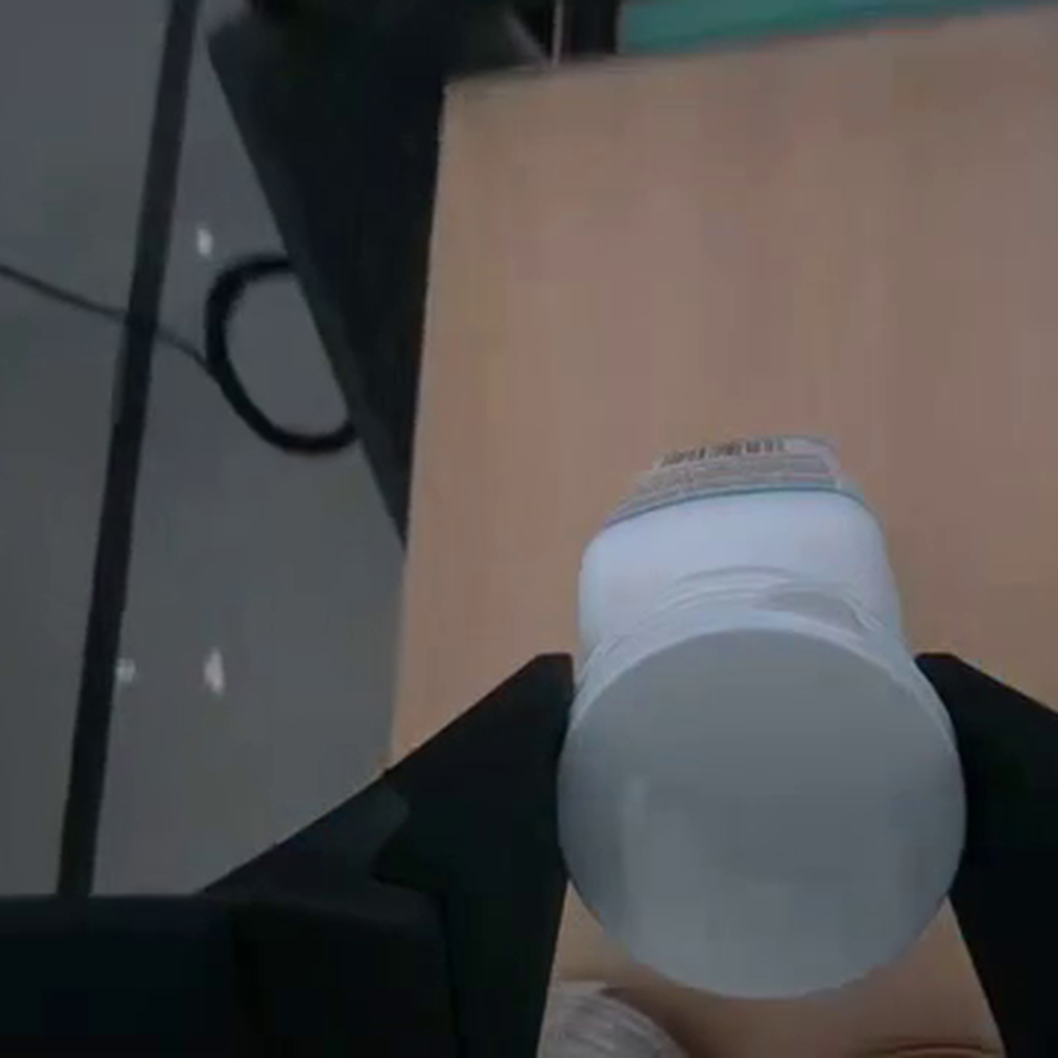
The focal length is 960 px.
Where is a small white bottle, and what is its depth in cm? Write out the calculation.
Pixel: (759, 759)
Edge pixels: (571, 717), (944, 717)
Apparent size = 944 - 571 = 373 px
Physical size: about 3.2 cm
Depth = focal length * physical size / apparent size = 960 * 3.2 / 373 = 8.2 cm
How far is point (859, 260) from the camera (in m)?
0.241
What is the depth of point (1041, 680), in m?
0.214
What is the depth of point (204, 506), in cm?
159.3
